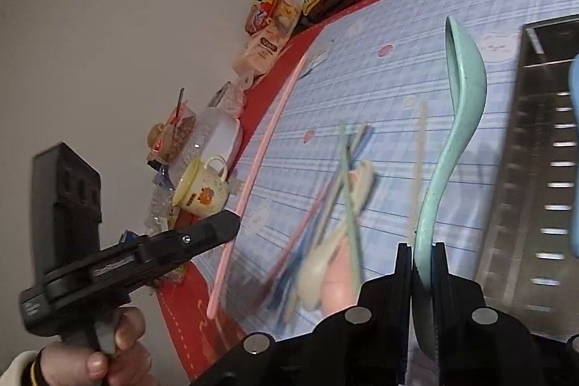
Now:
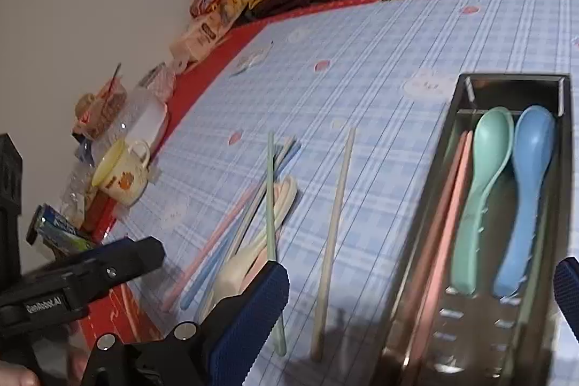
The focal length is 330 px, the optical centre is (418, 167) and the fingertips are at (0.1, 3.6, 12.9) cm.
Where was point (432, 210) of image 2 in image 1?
[511, 172]
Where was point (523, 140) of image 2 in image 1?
out of view
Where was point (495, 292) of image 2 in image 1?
out of view
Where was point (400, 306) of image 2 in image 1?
[489, 278]
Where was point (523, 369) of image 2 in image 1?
out of view
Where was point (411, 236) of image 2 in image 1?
[493, 202]
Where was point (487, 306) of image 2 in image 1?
out of view
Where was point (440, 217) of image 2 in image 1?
[522, 178]
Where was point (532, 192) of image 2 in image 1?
out of view
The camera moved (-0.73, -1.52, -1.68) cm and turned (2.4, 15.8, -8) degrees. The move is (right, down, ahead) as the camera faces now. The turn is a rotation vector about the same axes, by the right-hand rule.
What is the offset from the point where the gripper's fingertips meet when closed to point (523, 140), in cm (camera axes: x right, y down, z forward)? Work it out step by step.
Match in image 1: out of view, so can't triangulate
Depth by eye ≈ 24.4 cm
Right of the camera ≈ 8.0 cm
Down from the camera ≈ -2.0 cm
From the fingertips = (right, down, depth) - fingertips = (8.0, -2.0, 24.4) - (0.1, 3.6, 12.9) = (7.9, -5.6, 11.5) cm
Would closing now pinch that exact spot? no
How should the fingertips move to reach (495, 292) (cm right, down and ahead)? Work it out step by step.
Match in image 1: out of view, so can't triangulate
Depth by eye ≈ 19.3 cm
Right of the camera ≈ 4.8 cm
Down from the camera ≈ 7.9 cm
From the fingertips = (right, down, depth) - fingertips = (4.8, 7.9, 19.3) - (0.1, 3.6, 12.9) = (4.7, 4.3, 6.4) cm
Would closing now pinch that exact spot? no
